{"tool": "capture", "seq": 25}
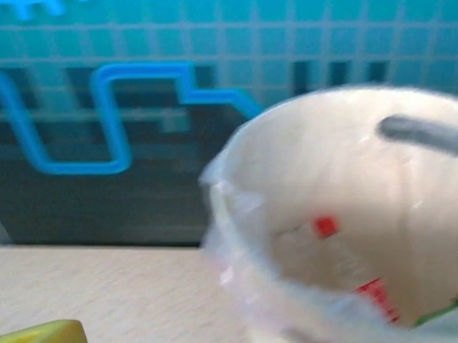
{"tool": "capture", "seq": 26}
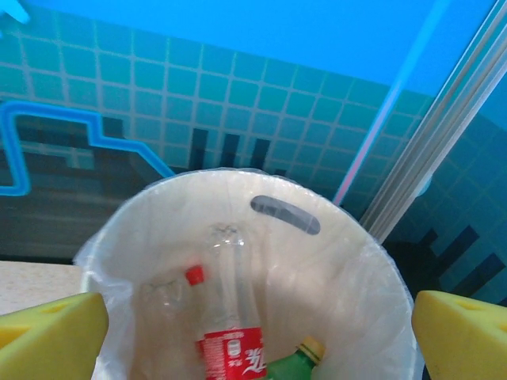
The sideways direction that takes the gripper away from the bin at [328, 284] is left.
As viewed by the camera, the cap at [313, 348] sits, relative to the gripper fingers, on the right.
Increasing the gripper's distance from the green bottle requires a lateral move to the left.
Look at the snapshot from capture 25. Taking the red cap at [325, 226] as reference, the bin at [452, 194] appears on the right side in the photo.
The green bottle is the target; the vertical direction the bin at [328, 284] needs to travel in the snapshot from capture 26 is down.
